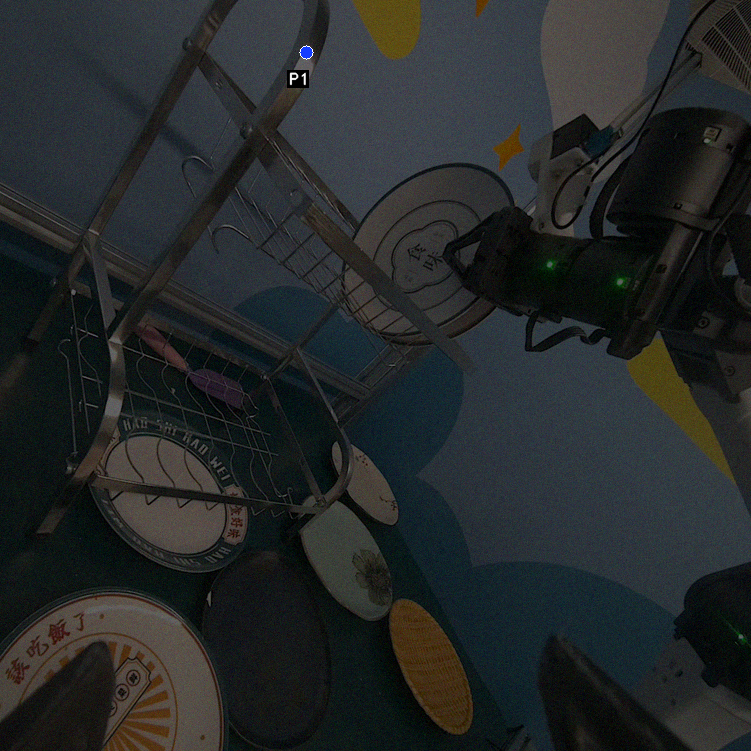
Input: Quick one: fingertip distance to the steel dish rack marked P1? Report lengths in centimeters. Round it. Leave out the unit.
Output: 30
